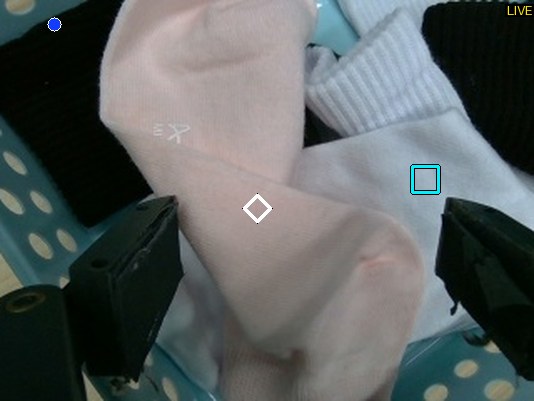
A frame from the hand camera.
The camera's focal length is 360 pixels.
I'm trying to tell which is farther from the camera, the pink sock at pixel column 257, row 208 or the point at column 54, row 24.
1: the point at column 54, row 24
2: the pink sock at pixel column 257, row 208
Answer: 1
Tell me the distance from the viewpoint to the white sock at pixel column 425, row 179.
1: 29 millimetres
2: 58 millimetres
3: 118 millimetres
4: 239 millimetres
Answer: 3
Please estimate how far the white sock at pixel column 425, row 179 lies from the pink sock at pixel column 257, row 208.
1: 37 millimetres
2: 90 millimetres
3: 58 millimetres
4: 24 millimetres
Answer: 3
